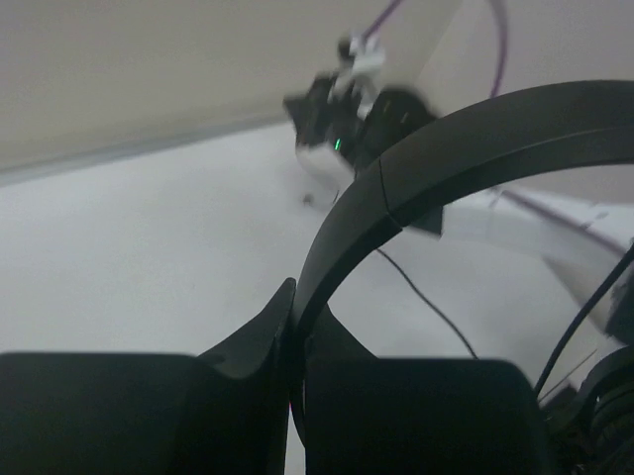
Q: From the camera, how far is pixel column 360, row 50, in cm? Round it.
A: About 42 cm.
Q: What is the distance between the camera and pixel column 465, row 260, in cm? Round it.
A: About 75 cm.
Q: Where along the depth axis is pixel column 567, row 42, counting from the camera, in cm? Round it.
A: About 69 cm.
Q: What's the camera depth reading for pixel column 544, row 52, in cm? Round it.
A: About 72 cm.
